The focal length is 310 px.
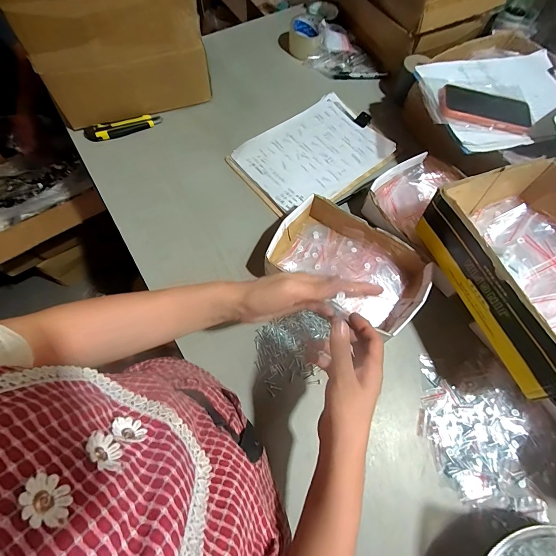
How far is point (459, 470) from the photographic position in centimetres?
45.6

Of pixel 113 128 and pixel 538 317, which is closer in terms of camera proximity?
pixel 538 317

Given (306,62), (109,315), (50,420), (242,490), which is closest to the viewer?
(50,420)

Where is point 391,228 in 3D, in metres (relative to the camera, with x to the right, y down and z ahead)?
(0.198, -0.086, 0.548)

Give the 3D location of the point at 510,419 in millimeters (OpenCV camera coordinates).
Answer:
(355, 216, 480)

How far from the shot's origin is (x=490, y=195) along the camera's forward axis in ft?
1.71

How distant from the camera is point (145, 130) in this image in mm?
680

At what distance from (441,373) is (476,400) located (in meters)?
0.06

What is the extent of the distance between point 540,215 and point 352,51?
1.866 ft

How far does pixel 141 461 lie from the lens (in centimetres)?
23.0

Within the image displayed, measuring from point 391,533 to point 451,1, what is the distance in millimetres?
925

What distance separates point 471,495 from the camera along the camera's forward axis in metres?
0.45

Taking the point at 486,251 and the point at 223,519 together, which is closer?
the point at 223,519

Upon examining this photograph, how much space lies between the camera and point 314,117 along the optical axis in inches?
27.62

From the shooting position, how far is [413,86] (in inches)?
25.19

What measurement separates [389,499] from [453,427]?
14.2cm

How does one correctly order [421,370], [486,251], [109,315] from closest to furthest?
1. [109,315]
2. [486,251]
3. [421,370]

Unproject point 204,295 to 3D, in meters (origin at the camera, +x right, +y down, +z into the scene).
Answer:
(-0.085, 0.020, 0.364)

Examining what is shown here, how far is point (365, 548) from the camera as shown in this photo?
42.2 cm

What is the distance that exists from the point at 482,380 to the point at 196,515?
0.48m

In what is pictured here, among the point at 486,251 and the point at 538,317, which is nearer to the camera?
the point at 538,317

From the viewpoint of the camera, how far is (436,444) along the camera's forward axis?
18.57 inches

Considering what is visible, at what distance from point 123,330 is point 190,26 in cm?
56.7
